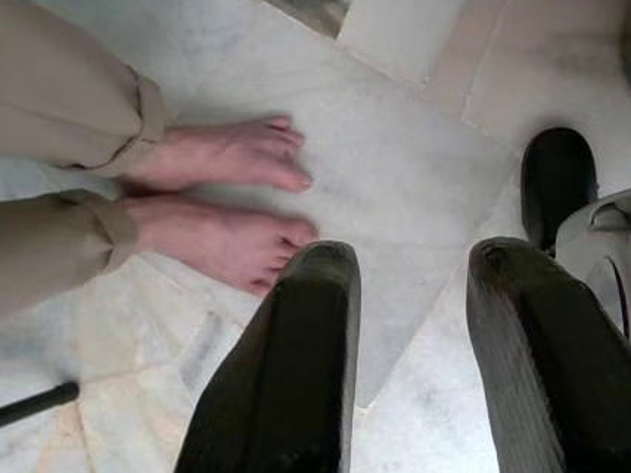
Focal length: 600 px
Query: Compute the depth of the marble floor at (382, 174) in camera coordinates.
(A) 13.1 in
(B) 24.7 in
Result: (B) 24.7 in
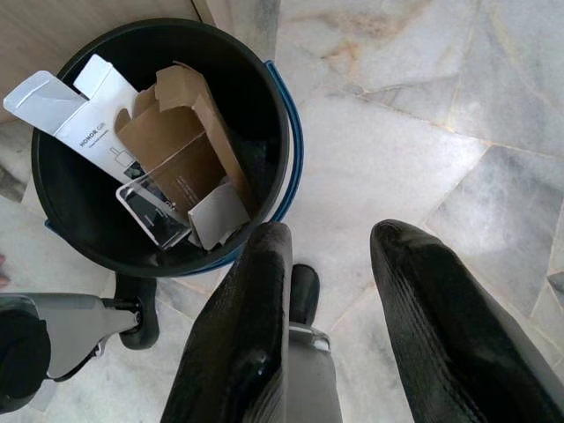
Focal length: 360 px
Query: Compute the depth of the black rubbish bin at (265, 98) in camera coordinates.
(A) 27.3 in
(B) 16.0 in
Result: (B) 16.0 in
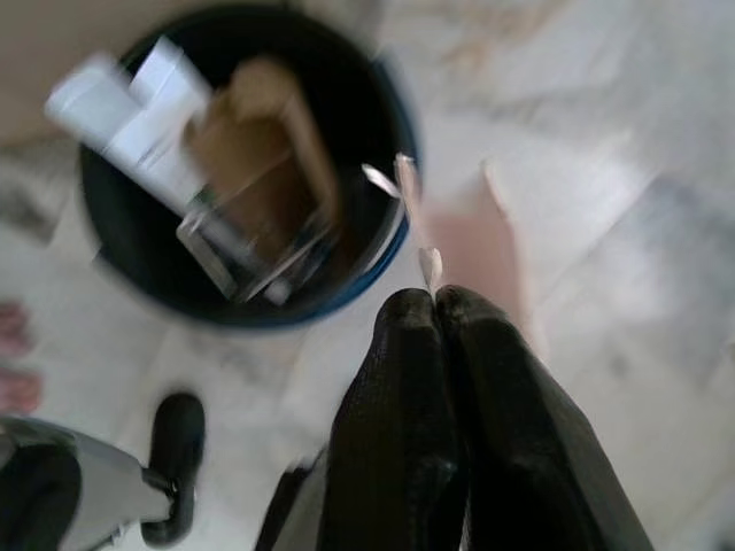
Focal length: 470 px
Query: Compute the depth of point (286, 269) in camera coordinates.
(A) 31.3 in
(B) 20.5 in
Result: (B) 20.5 in
